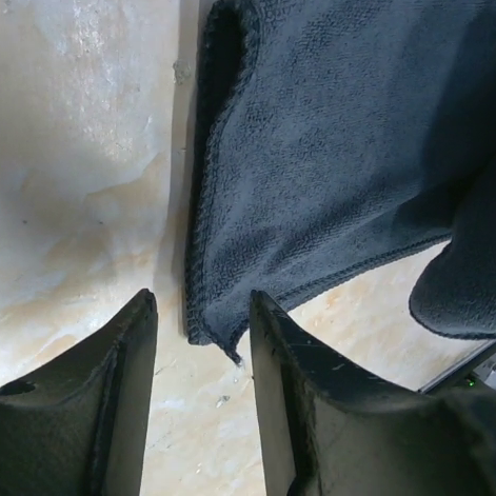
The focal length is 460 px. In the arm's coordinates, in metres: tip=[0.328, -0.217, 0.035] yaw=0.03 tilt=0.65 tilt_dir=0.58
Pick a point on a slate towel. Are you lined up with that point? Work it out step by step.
Slate towel: pixel (419, 117)
Going straight down, the gripper lands at: (166, 266)
Gap right in the image ≈ 0.128 m
Gap up in the image ≈ 0.037 m
Image right, in the arm's axes = (cos(yaw), sin(yaw)) = (cos(0.03), sin(0.03)) = (1.000, 0.030)
Image up, in the arm's axes = (-sin(yaw), cos(yaw)) = (-0.030, 1.000)
Move = gap right × image right + gap up × image up = 0.128 × (1.000, 0.030) + 0.037 × (-0.030, 1.000) = (0.127, 0.041) m
Goal = tip + move = (0.328, -0.217) + (0.127, 0.041) = (0.455, -0.176) m
Length of the move = √(0.127² + 0.041²) = 0.133 m
Lined up (within 0.02 m)? 0.133 ≥ 0.02, so no
